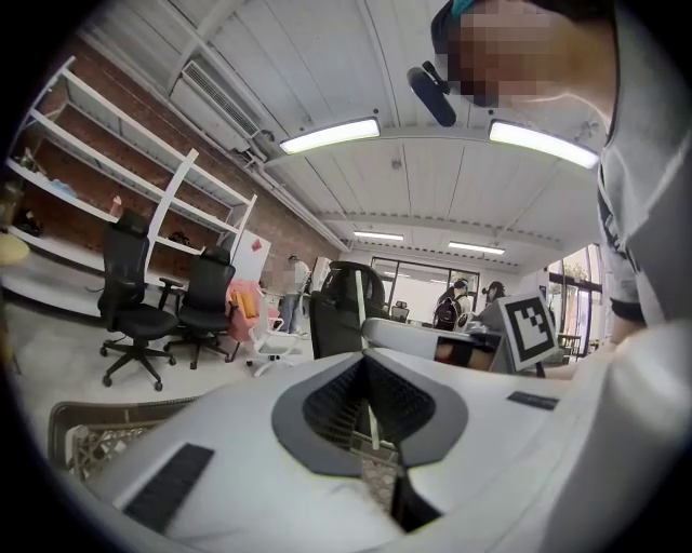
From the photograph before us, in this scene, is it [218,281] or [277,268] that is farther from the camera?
[277,268]

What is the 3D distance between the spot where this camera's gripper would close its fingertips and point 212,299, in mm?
1865

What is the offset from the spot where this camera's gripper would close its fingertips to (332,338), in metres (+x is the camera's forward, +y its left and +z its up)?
(0.522, 0.088, -0.209)

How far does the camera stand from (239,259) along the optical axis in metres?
1.831

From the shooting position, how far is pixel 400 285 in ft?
14.594

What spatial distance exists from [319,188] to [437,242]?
114.01 inches

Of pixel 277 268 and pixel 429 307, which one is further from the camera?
pixel 429 307

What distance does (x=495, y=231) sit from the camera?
236.0 centimetres

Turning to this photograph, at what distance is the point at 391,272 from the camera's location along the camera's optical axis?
4.587 m

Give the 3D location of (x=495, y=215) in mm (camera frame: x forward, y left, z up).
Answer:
(2059, -2339, 963)

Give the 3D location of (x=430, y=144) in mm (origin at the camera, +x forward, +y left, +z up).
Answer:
(1387, -854, 1420)

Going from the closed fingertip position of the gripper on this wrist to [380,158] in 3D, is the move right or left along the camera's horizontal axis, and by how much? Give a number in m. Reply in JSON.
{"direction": "right", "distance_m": 0.348}

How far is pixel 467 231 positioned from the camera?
8.432ft

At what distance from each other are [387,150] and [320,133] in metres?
0.839

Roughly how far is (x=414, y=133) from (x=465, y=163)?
2.531ft

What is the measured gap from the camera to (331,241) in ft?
14.534

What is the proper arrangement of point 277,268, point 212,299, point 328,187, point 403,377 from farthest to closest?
point 277,268 → point 328,187 → point 212,299 → point 403,377

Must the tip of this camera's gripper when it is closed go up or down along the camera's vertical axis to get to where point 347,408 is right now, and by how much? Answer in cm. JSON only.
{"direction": "down", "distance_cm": 2.4}

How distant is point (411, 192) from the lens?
230.4 centimetres

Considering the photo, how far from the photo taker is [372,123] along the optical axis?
1.073 metres

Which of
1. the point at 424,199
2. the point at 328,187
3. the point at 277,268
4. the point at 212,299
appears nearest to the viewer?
the point at 212,299

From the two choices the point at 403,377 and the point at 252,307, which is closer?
the point at 403,377

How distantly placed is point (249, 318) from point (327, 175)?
92.68 inches

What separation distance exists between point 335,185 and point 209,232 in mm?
2090

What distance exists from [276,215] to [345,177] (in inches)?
58.16

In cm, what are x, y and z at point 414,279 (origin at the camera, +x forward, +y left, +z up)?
(433.8, -172.8, -13.6)

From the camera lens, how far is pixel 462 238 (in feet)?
9.950
